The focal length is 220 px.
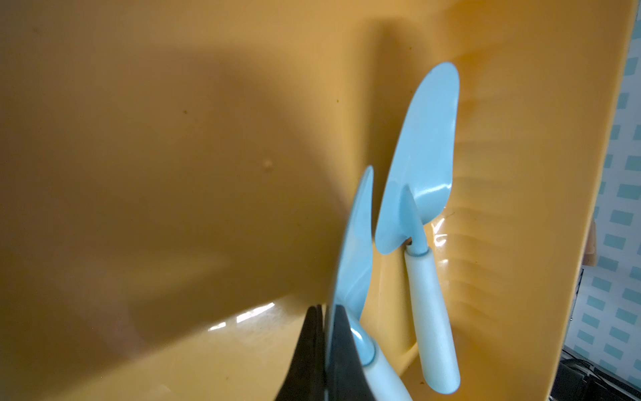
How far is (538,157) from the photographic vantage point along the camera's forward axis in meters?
0.11

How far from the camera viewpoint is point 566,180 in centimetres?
10.7

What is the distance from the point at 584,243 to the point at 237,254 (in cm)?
16.9

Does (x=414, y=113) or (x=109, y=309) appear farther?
(x=414, y=113)

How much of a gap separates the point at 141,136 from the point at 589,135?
169 mm

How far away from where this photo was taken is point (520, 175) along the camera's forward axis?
0.12 m

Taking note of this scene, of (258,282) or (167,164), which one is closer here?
(167,164)

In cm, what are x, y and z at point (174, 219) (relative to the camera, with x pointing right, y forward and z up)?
(-5.0, 7.4, -0.8)

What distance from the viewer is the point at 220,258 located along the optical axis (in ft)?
0.28

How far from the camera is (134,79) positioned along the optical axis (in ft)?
0.20

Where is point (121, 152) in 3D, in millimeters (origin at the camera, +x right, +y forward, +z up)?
(-58, 64, 11)

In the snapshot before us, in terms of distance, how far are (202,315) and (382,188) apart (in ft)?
0.32

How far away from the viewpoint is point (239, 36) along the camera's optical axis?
0.07 m

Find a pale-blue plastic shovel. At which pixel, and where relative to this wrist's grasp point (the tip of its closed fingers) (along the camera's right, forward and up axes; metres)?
(355,243), offset (0.016, 0.015, 0.028)

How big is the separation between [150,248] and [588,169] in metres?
0.18

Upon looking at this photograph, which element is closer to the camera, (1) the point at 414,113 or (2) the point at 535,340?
(1) the point at 414,113

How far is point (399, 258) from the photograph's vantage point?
14.5 cm

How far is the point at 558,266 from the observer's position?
0.12 meters
